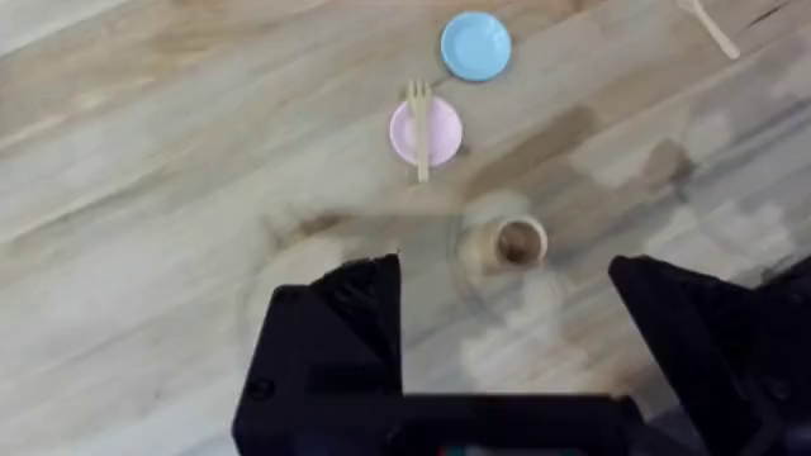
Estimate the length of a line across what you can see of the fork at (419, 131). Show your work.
Physical span: about 11.5 cm
Edge pixels: (419, 80), (419, 180)
Span in pixels = 180 - 80 = 100 px
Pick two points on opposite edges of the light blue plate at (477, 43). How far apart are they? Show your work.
Physical span: about 7.8 cm
Edge pixels: (441, 46), (511, 46)
Span in pixels = 511 - 441 = 70 px
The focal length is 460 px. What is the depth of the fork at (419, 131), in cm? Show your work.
Distance = focal length * physical span / span in pixels = 460 * 11.5 / 100 = 52.9 cm
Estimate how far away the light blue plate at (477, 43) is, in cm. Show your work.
Distance = focal length * physical span / span in pixels = 460 * 7.8 / 70 = 51.3 cm
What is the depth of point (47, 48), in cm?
48.3
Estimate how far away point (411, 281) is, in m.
0.498
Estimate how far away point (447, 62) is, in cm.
50.7
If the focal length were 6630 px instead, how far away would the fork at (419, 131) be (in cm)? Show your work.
Distance = focal length * physical span / span in pixels = 6630 * 11.5 / 100 = 762.5 cm
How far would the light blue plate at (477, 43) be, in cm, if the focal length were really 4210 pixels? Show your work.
Distance = focal length * physical span / span in pixels = 4210 * 7.8 / 70 = 469.1 cm
